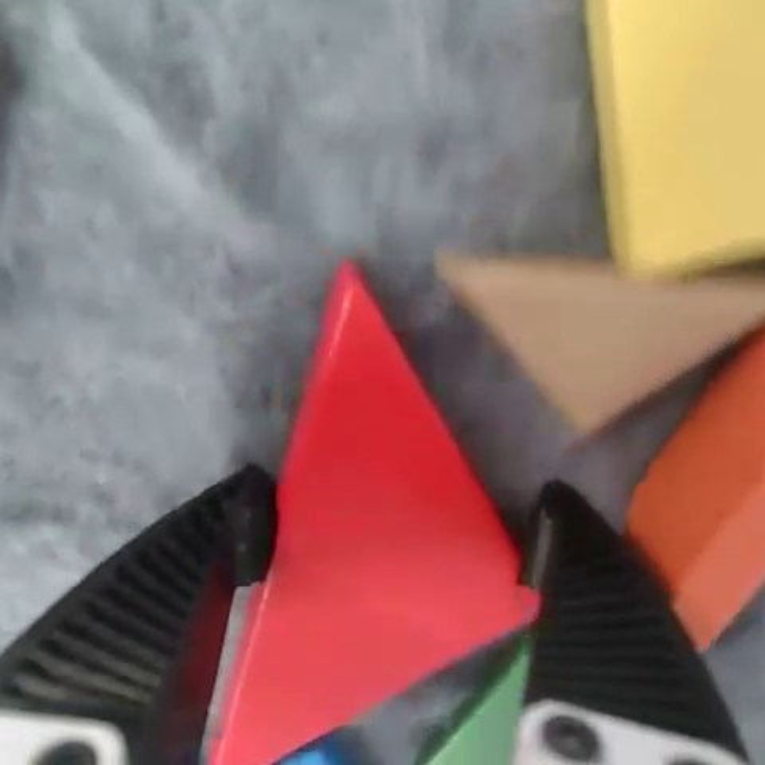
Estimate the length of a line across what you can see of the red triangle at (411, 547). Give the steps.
Actual size ≈ 4.1 cm
Edge pixels: (278, 514), (519, 574)
Apparent size = √((519 − 278)² + (574 − 514)²) = 248 px
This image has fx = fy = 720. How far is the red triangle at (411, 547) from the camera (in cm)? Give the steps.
Depth = focal length × actual size / apparent size = 720 × 4.1 / 248 = 11.9 cm
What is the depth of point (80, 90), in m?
0.093
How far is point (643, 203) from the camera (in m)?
0.090
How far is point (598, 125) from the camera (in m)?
0.093
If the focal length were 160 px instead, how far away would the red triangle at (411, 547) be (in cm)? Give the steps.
Depth = focal length × actual size / apparent size = 160 × 4.1 / 248 = 2.6 cm
